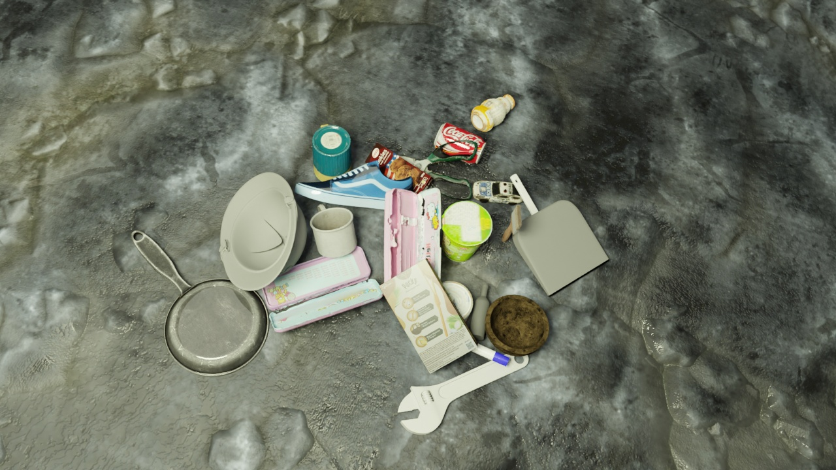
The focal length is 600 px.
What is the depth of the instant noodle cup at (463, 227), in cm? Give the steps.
Endpoints: (463, 200), (463, 261)
True size ≈ 12.2 cm
Size in the image = 261 - 200 = 61 px
Depth = focal length * true size / size in the image = 600 * 12.2 / 61 = 120.0 cm
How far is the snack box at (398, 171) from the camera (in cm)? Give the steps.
Endpoints: (370, 152), (427, 187)
True size ≈ 14.4 cm
Size in the image = sqrt((427 - 370)^2 + (187 - 152)^2) = 67 px
Depth = focal length * true size / size in the image = 600 * 14.4 / 67 = 129.0 cm
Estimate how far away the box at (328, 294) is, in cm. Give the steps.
Endpoints: (266, 306), (371, 269)
True size ≈ 21.3 cm
Size in the image = sqrt((371 - 266)^2 + (306 - 269)^2) = 111 px
Depth = focal length * true size / size in the image = 600 * 21.3 / 111 = 115.1 cm
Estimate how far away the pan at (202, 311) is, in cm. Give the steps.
Endpoints: (133, 241), (268, 315)
True size ≈ 29.0 cm
Size in the image = sqrt((268 - 133)^2 + (315 - 241)^2) = 154 px
Depth = focal length * true size / size in the image = 600 * 29.0 / 154 = 113.0 cm
